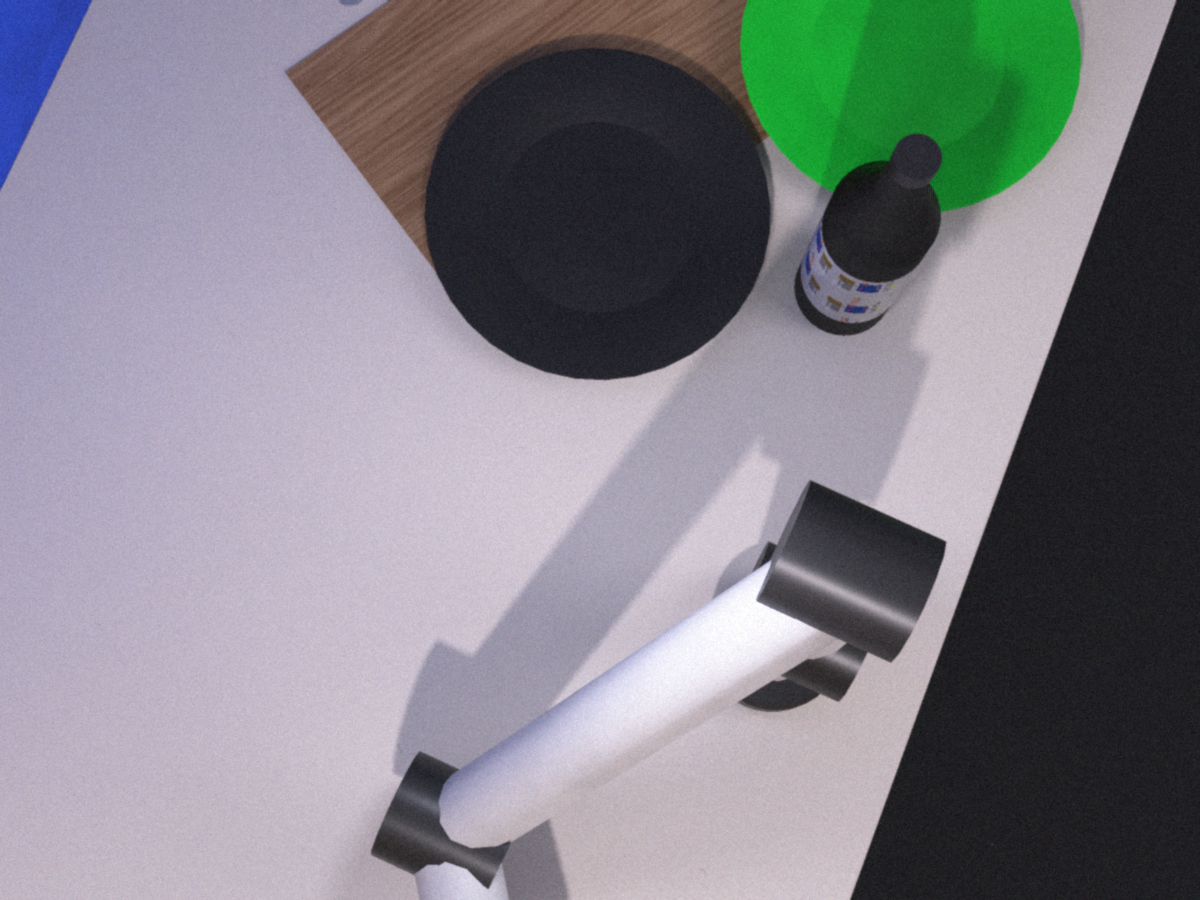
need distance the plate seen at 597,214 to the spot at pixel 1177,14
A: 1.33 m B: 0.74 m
A
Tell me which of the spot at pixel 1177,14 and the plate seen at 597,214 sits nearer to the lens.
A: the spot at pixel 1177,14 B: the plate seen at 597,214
B
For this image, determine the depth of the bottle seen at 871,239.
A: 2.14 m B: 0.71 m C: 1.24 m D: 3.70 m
C
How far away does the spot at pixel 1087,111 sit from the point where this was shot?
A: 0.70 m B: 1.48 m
B
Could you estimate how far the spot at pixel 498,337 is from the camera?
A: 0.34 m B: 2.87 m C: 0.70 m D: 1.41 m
D
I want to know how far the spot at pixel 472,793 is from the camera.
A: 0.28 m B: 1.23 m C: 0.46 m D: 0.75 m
B
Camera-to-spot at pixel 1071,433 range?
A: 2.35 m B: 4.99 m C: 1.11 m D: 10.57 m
A
